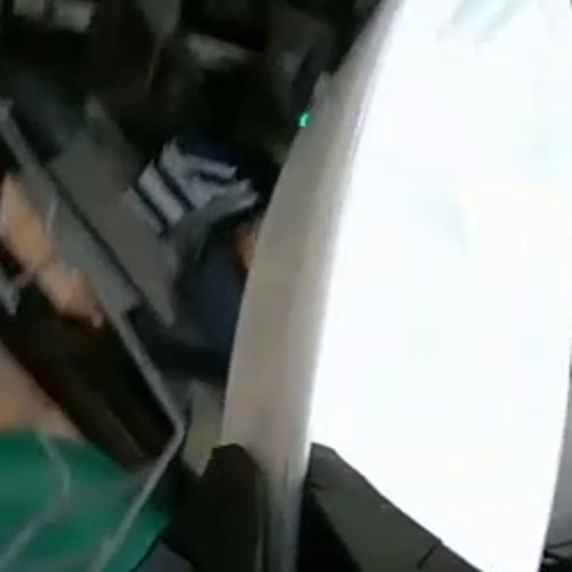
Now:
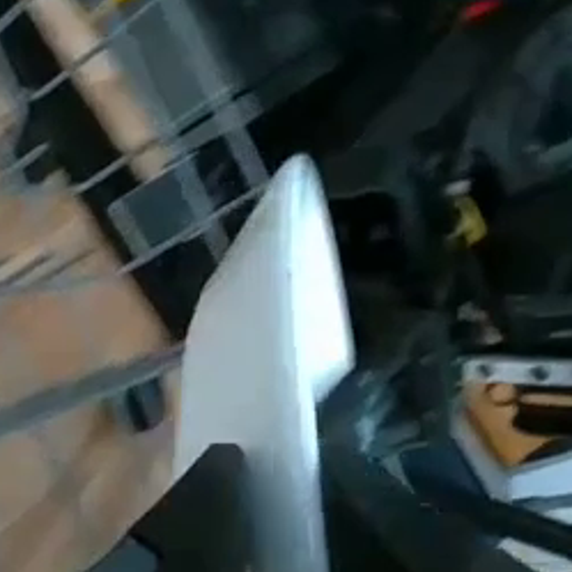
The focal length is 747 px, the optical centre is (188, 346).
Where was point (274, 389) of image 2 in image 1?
moved
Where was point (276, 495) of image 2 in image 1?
moved
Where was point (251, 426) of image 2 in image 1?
moved
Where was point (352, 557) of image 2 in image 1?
on the gripper
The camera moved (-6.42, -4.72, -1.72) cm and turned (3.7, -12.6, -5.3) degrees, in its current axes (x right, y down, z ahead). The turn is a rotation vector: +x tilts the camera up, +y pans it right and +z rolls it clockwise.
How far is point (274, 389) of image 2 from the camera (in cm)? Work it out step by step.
Same point in image 1: it moved, so can't triangulate
Estimated depth ~ 10.2 cm
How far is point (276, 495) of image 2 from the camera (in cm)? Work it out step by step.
Same point in image 1: it moved, so can't triangulate
Estimated depth ~ 9.5 cm
